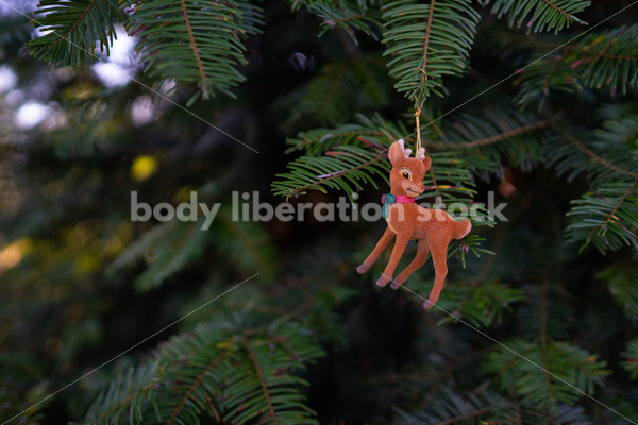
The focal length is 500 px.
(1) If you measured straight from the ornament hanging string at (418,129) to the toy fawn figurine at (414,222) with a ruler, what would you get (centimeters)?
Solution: Best guess: 4.6 cm.
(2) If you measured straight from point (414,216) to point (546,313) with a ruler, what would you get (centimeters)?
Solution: Best guess: 18.6 cm.
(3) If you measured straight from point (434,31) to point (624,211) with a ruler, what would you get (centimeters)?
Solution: Best guess: 14.1 cm.
